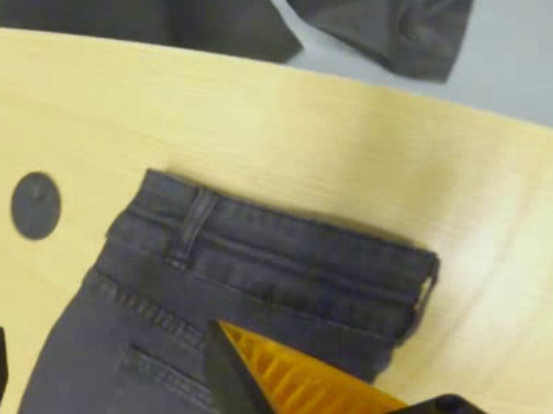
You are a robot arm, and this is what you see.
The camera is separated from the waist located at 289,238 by 8.8 inches.
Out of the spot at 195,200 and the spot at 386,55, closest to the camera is the spot at 195,200.
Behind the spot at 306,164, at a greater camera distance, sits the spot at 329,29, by 25.7 inches.
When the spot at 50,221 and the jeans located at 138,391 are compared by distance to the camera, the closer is the jeans located at 138,391.
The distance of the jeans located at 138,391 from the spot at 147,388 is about 0.3 inches.
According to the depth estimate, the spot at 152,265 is 9.8 inches from the camera.
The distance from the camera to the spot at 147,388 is 9.6 inches.
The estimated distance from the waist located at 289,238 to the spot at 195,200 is 2.3 inches.
